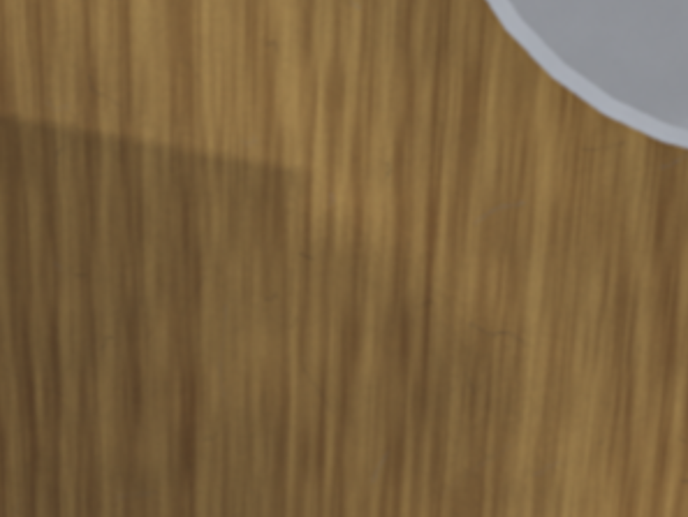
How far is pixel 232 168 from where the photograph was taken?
21.6 cm

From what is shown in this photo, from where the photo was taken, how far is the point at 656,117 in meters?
0.185

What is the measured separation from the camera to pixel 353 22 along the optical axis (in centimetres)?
20.9

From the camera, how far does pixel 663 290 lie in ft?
0.749

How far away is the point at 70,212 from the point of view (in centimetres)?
21.7

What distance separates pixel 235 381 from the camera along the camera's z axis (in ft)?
0.752
